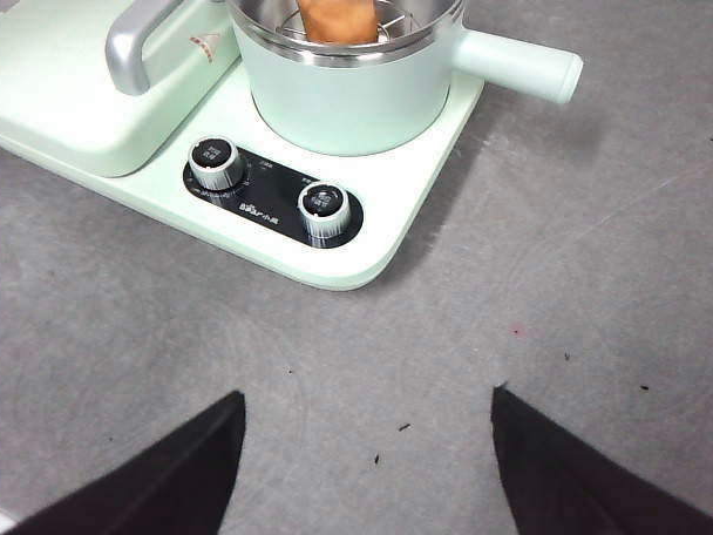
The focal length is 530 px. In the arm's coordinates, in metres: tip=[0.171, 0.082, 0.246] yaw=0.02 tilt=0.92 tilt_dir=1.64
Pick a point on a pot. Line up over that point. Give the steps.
Pot: at (348, 103)
Spot straight below the gripper: (390, 528)
Gap right in the picture ≈ -0.020 m
Gap up in the picture ≈ 0.232 m
Picture right, in the arm's axes = (cos(yaw), sin(yaw)) = (cos(0.02), sin(0.02)) = (1.000, 0.020)
Picture up, in the arm's axes = (-sin(yaw), cos(yaw)) = (-0.020, 1.000)
Move = gap right · picture right + gap up · picture up = -0.020 · (1.000, 0.020) + 0.232 · (-0.020, 1.000) = (-0.025, 0.232) m
Target = tip + move = (0.171, 0.082) + (-0.025, 0.232) = (0.146, 0.314) m
Length of the move = √((-0.025)² + 0.232²) = 0.233 m
Lined up to begin with (within 0.02 m)? 0.233 ≥ 0.02, so no
